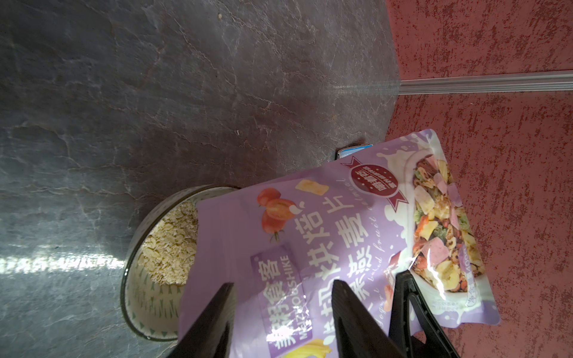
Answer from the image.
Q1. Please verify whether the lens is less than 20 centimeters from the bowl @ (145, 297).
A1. yes

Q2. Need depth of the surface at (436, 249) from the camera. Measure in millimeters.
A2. Roughly 174 millimeters.

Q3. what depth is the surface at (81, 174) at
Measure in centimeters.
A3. Close to 13.8 centimeters.

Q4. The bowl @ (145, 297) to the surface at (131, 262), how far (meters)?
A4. My estimate is 0.045 meters.

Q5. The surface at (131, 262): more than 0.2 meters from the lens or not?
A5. no

